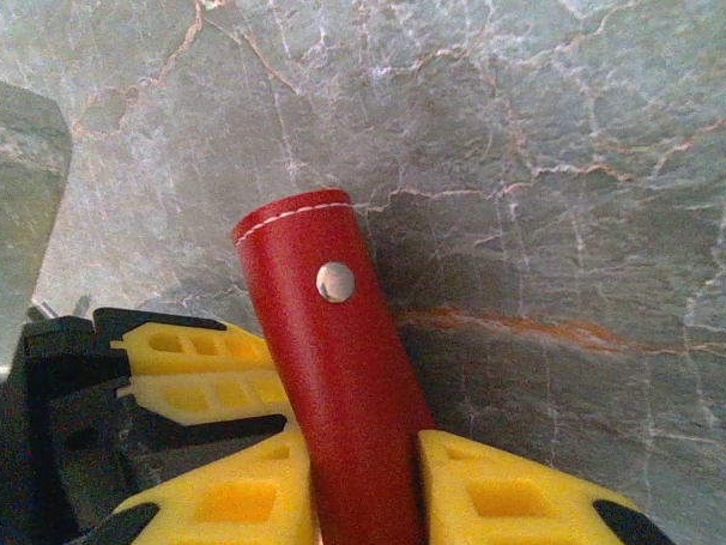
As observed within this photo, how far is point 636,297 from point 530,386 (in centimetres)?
3.2

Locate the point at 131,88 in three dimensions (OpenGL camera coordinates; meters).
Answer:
(-0.085, 0.068, -0.173)

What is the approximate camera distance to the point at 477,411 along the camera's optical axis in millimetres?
114

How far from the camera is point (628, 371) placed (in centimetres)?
8.5

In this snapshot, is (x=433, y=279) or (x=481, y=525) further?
(x=433, y=279)

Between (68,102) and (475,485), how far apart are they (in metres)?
0.239

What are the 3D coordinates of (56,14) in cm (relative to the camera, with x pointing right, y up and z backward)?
(-12.5, 10.5, -19.3)

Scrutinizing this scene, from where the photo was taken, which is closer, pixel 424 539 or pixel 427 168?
pixel 424 539

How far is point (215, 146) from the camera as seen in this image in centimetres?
15.0

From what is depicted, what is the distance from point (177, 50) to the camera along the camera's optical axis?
14.6cm

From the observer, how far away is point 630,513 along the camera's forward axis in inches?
2.36

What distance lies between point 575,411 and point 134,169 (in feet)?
0.606

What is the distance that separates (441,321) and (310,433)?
0.044 meters

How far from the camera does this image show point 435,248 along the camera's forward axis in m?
0.105

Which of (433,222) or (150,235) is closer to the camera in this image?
(433,222)

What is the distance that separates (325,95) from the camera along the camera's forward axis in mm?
111

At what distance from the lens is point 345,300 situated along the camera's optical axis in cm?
8.2

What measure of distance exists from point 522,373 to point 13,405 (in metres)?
0.110

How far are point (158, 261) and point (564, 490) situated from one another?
19.2 cm

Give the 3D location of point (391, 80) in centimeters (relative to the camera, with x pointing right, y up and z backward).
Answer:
(0.6, 4.0, -9.8)

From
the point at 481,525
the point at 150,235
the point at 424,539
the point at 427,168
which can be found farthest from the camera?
the point at 150,235

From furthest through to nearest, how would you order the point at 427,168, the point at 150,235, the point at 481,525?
1. the point at 150,235
2. the point at 427,168
3. the point at 481,525

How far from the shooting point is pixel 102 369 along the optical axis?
118 mm
